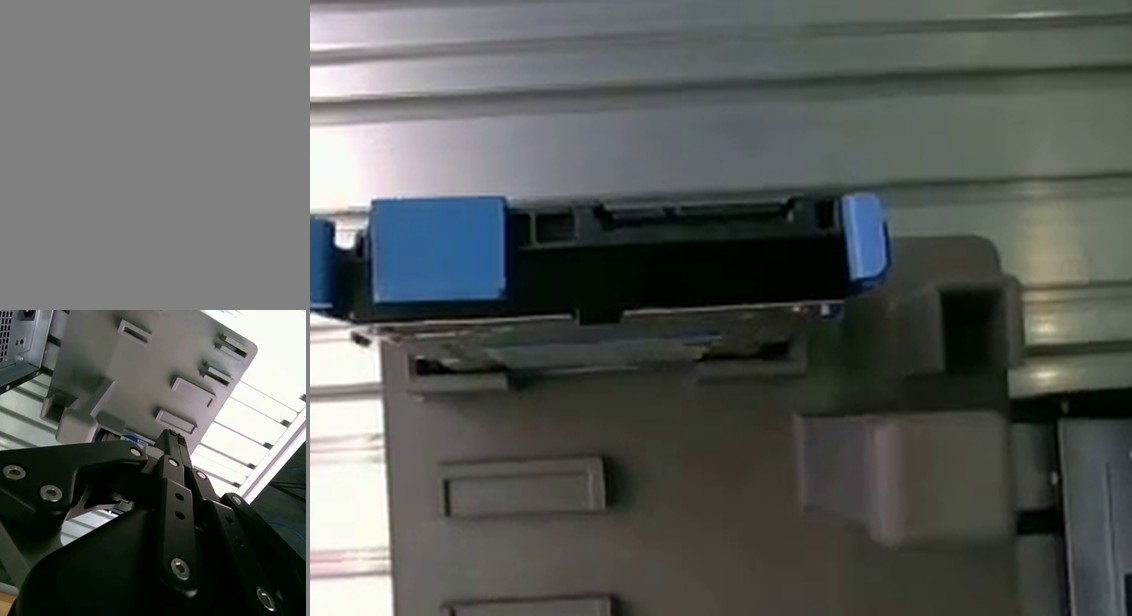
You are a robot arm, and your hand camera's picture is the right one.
1. Camera-to-disk at (593, 262) range? Roughly is fine. Say it as you would aloud.
Two hundred two millimetres
2. If I'm looking through this camera, how far away is the holder at (641, 579)? Roughly is fine. Say it as you would aloud.
Three hundred thirty-eight millimetres
3. how much further is point (1118, 383) than point (441, 256) from the cam
Roughly is fine. Say it as you would aloud.
One hundred seventy-eight millimetres
4. Report the depth value at point (756, 428). Roughly is fine. Say it as you would aloud.
Three hundred forty-nine millimetres
5. Which is the more distant of point (731, 5) and point (787, 347)?
Point (731, 5)
